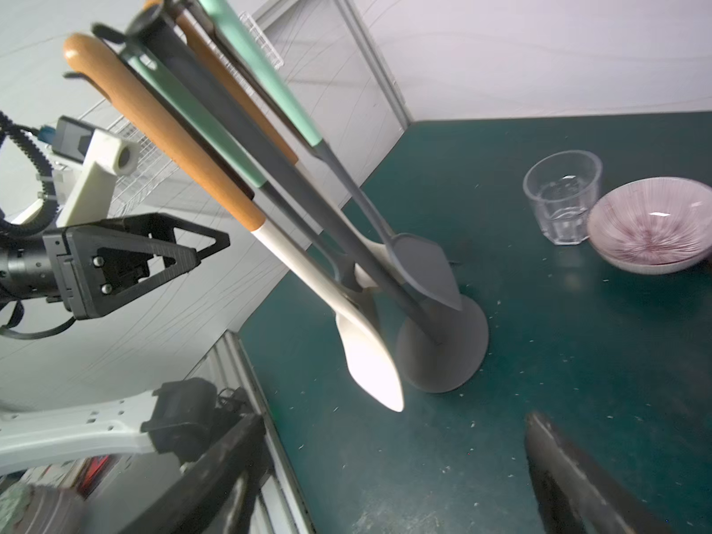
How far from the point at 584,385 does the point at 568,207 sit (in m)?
0.19

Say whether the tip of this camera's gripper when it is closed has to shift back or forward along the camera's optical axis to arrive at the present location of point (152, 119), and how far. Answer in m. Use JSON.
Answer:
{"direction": "forward", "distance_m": 0.086}

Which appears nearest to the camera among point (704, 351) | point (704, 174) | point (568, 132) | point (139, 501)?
point (704, 351)

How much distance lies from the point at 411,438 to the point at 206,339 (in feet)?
1.95

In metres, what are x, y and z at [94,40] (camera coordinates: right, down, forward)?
(-0.129, -0.105, 0.163)

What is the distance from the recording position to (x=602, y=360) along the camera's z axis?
289 millimetres

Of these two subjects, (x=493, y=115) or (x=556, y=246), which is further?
(x=493, y=115)

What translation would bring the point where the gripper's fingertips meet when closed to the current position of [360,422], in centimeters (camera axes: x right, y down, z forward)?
(-0.3, 15.3, 32.9)

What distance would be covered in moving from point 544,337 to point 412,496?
22.6 centimetres

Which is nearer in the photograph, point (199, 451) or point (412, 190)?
point (199, 451)

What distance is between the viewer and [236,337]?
75.8 centimetres

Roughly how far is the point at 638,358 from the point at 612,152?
313 millimetres

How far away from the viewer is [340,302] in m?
0.28

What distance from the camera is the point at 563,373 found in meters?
0.30

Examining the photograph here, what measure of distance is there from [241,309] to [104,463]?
0.43 m

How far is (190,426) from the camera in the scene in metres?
0.43

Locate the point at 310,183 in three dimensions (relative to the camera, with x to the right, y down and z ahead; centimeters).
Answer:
(-3.6, -6.5, 25.3)

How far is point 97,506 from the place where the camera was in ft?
2.24

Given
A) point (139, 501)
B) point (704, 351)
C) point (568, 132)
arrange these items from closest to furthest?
point (704, 351)
point (568, 132)
point (139, 501)

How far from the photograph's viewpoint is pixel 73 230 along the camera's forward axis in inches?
10.03

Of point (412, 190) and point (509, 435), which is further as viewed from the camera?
point (412, 190)

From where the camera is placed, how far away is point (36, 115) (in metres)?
0.55

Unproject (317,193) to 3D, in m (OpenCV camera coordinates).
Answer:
(-0.031, -0.058, 0.257)

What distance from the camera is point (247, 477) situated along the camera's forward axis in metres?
0.09

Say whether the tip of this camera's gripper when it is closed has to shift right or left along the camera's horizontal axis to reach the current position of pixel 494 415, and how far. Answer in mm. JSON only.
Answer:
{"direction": "right", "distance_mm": 145}

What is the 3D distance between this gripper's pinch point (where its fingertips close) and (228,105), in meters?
0.21

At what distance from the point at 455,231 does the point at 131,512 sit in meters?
0.76
